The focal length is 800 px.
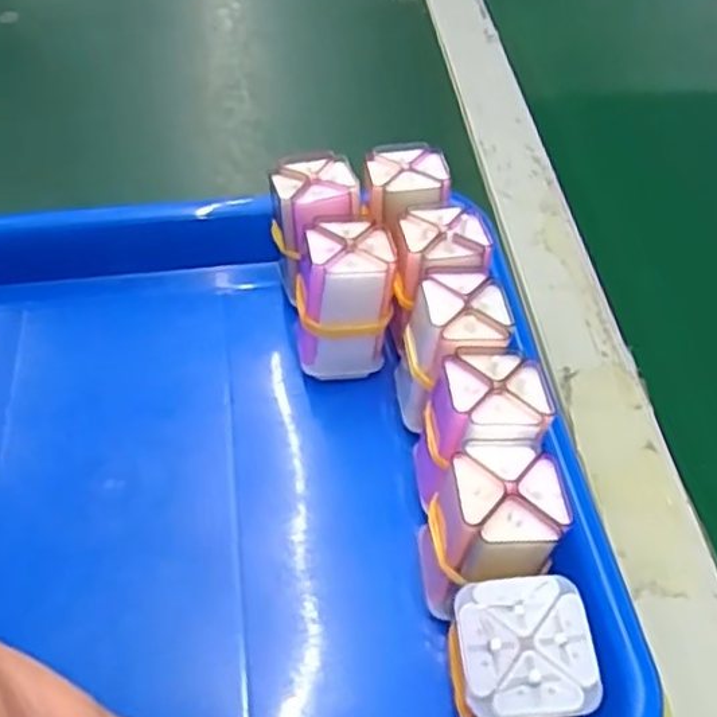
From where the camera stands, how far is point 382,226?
12.20 inches

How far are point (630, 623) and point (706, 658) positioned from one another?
0.077 meters

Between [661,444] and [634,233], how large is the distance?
6.09 inches

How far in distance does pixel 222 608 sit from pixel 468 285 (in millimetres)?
141

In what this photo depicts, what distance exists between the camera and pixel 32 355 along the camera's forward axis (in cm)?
34.3

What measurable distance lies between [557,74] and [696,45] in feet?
0.357

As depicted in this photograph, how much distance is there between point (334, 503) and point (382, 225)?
0.107m

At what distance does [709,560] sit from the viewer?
323 millimetres

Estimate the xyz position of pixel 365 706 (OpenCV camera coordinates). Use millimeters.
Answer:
(2, 109, 261)

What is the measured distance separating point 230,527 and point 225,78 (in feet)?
1.031

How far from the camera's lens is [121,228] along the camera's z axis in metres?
0.351

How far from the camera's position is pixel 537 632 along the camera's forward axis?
21.7 cm

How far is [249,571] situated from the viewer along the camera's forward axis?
284 millimetres

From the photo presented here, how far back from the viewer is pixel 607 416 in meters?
0.363

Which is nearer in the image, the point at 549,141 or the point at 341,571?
the point at 341,571

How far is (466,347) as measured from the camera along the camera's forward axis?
27.2 centimetres

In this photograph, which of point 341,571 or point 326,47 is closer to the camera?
point 341,571

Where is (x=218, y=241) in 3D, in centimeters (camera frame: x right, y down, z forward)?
(-6.4, -5.4, 36.2)

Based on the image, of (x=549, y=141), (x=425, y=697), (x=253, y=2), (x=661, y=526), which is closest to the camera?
(x=425, y=697)

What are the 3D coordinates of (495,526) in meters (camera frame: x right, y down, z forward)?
(0.039, 0.047, 0.232)

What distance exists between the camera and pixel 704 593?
316mm

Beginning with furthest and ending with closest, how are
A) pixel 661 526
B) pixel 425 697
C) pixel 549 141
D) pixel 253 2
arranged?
pixel 253 2, pixel 549 141, pixel 661 526, pixel 425 697
